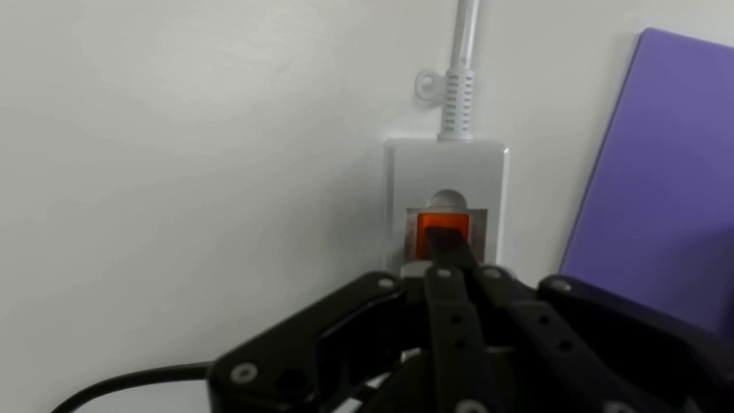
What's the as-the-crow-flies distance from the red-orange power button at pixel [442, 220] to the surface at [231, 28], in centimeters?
12.9 cm
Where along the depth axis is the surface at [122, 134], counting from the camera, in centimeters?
20.3 cm
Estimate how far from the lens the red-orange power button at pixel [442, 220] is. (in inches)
6.8 in
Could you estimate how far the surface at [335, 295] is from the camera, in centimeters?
11.4 cm
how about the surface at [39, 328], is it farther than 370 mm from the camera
No
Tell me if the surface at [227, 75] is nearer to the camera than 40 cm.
Yes
